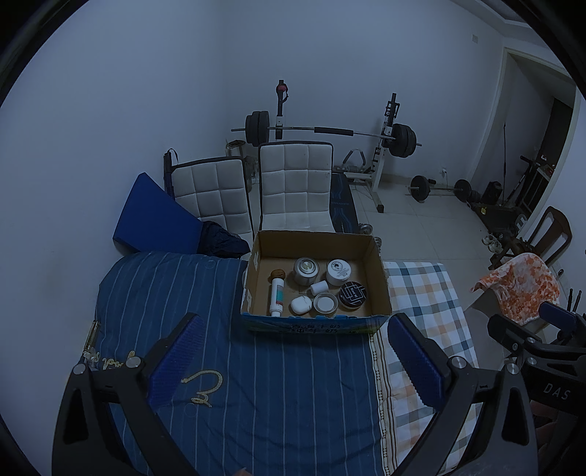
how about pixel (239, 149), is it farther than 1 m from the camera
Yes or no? Yes.
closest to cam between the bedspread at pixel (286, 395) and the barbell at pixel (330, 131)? bedspread
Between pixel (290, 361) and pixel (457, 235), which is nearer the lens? pixel (290, 361)
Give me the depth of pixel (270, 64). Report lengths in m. 1.47
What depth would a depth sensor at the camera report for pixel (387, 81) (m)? 1.55
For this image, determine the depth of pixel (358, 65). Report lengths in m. 1.47
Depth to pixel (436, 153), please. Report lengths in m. 2.10
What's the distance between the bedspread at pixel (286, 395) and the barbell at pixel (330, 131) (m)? 1.87
